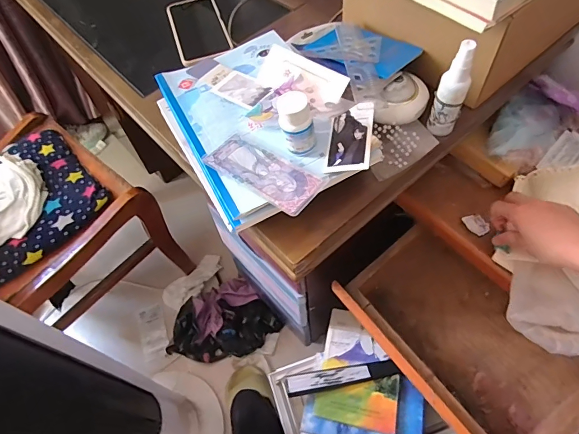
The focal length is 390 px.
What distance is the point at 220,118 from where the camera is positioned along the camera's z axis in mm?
473

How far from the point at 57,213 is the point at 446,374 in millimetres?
862

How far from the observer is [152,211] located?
3.147 ft

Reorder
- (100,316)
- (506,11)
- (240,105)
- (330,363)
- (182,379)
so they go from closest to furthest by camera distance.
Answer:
(506,11)
(240,105)
(330,363)
(182,379)
(100,316)

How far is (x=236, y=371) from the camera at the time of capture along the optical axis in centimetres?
107.2

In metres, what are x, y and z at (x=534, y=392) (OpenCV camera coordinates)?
(0.388, 0.278, 0.628)

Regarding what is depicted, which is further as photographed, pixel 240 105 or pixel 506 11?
pixel 240 105

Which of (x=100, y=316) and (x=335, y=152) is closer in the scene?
(x=335, y=152)

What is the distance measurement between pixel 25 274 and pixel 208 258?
21.20 inches

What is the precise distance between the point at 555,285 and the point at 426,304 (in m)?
0.227

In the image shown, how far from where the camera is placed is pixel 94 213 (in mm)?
880

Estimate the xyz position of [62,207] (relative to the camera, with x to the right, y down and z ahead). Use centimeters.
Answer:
(-51.8, -2.3, 89.4)

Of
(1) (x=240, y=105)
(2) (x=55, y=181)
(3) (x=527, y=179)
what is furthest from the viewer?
(2) (x=55, y=181)

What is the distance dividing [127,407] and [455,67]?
745 millimetres

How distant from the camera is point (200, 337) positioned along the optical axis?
107.9 centimetres

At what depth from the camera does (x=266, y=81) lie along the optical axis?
1.605ft

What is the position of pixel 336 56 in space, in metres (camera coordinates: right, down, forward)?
(0.059, -0.201, 0.493)

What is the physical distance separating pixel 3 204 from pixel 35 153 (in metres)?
0.165

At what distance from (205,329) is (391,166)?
32.16 inches

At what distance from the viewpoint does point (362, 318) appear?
62.1 centimetres

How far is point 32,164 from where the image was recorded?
95.1 cm

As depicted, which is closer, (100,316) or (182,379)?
(182,379)

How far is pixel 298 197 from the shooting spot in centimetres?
39.6
